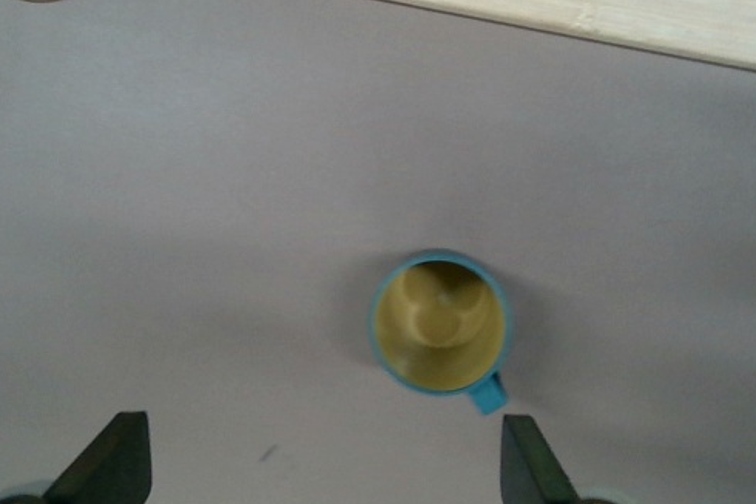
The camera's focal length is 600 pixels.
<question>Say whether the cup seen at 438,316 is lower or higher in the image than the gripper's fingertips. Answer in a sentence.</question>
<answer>In the image, the cup seen at 438,316 appears higher than the gripper's fingertips.</answer>
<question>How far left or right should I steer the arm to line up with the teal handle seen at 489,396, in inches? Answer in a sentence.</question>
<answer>The side offset from the fingertips to the teal handle seen at 489,396 works out to 3.7 inches to the right.</answer>
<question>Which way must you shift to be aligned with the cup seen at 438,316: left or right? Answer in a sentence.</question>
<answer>To center on the cup seen at 438,316, the arm must translate right.</answer>
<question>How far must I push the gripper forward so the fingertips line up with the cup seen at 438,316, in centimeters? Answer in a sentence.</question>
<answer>The axial distance from the jaws to the cup seen at 438,316 is 27.7 centimeters.</answer>
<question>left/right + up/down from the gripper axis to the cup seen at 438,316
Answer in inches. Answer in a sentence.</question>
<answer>To center the cup seen at 438,316 on the tool axis, the gripper moves 2.6 inches to the right and 1.3 inches down.</answer>
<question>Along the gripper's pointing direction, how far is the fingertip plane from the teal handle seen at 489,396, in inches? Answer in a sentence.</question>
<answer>Looking down the gripper's axis, the fingertips are behind the teal handle seen at 489,396 by 9.1 inches.</answer>
